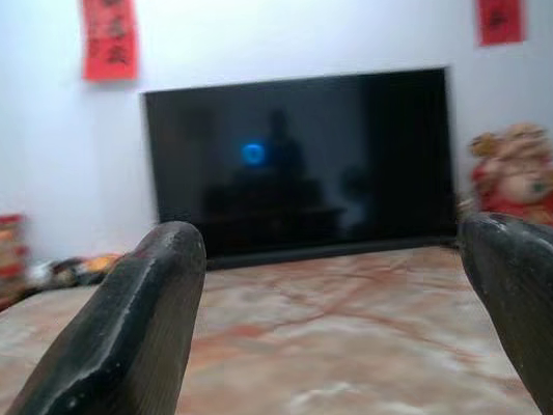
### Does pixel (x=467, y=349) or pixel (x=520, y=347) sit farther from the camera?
Pixel (x=467, y=349) sits farther back.

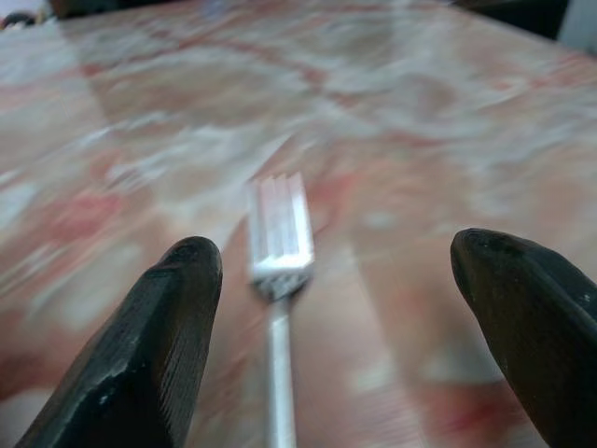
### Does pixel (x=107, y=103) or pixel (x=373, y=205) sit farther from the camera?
Pixel (x=107, y=103) sits farther back.

